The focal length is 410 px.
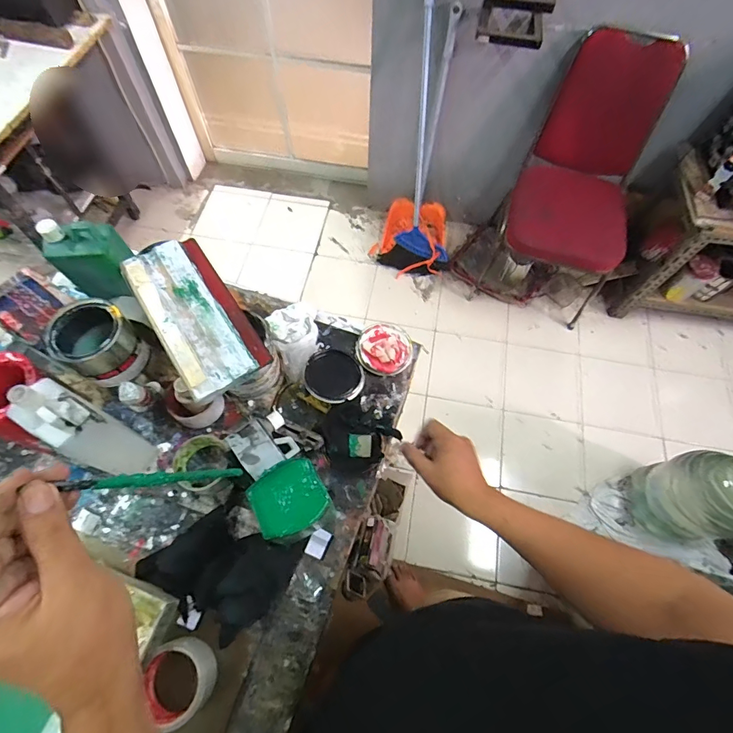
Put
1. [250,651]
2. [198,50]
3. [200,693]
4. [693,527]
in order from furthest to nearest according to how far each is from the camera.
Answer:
[198,50] > [693,527] > [250,651] > [200,693]

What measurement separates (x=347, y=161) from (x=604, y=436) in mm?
1726

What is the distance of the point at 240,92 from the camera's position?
1918mm

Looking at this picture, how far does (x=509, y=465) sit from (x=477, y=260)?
90.9 cm

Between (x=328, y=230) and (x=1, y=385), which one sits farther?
(x=328, y=230)

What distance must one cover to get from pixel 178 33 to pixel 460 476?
2.140 m

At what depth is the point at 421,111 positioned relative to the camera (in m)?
1.541

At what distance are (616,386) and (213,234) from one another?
1.922 metres

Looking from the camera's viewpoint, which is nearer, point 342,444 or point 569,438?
point 342,444

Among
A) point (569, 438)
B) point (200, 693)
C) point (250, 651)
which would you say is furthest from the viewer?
point (569, 438)

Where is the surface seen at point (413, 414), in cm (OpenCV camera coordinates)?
(18.5, 19.0, 163.7)

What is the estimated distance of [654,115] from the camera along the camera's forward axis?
129.8 centimetres

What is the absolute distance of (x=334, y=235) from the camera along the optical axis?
2031 millimetres

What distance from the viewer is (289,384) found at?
736mm

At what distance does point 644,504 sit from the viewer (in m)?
1.455

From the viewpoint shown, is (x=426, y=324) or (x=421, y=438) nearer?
(x=421, y=438)

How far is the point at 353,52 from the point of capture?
1.634 meters

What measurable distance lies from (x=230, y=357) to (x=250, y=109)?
6.219 ft

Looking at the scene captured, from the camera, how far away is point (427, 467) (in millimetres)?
545

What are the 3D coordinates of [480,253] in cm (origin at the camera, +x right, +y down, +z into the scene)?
(50.9, -50.6, 184.2)

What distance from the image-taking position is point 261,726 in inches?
21.35

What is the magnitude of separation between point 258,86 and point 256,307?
1596 millimetres

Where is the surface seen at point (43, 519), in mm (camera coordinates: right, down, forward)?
(-189, 89, 241)
